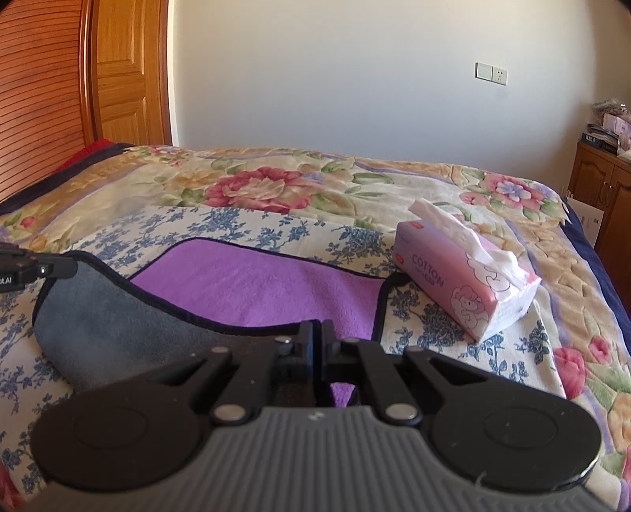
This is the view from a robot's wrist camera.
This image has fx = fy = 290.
viewer distance to the pink tissue pack near (465, 284): 25 centimetres
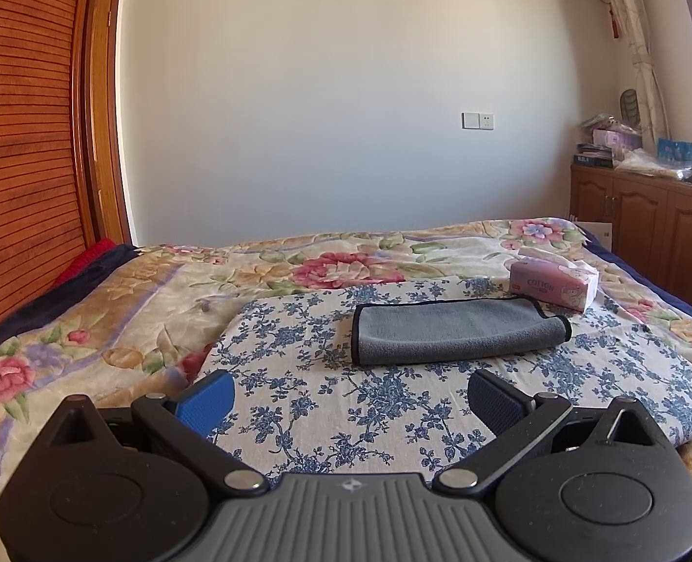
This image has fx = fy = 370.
viewer distance to the pink tissue pack near (552, 283): 57 centimetres
